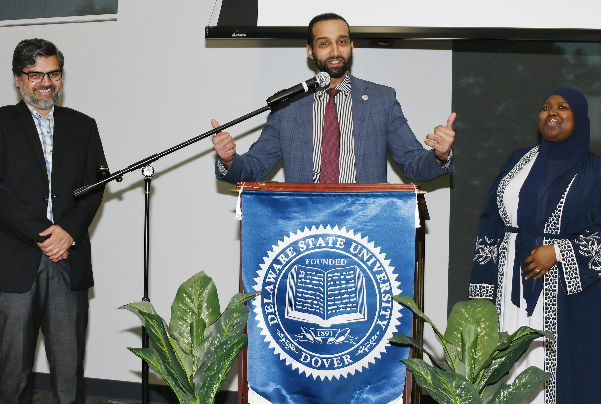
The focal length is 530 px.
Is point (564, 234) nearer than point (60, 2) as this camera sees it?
Yes

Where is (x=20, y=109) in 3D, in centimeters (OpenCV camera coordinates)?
(-135, -45, 256)

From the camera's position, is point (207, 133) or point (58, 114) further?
point (58, 114)

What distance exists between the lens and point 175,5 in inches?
134

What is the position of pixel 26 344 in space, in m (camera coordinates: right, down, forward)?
(-1.26, 0.66, 2.45)

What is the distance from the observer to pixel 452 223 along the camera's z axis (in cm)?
331

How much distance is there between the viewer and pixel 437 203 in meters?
3.30

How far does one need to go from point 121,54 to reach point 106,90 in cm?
25

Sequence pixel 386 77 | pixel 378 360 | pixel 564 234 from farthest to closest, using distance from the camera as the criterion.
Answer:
pixel 386 77, pixel 564 234, pixel 378 360

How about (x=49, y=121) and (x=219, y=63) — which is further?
(x=219, y=63)

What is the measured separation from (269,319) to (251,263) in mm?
212

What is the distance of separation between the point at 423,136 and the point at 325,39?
1103mm

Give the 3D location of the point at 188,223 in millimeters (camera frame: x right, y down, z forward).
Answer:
(-727, 141, 3454)

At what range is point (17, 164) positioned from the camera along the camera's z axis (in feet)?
8.21

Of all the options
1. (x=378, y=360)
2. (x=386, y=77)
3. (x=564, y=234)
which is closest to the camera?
(x=378, y=360)

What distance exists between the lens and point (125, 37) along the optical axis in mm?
3484

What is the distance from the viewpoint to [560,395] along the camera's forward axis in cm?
235

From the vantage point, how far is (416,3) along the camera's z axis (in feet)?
9.14

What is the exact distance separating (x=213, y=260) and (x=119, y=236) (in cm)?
67

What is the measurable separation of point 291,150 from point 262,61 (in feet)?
3.72

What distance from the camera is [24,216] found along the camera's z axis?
238 cm

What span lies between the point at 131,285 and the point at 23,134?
1.33m

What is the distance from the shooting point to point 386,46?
10.6 feet
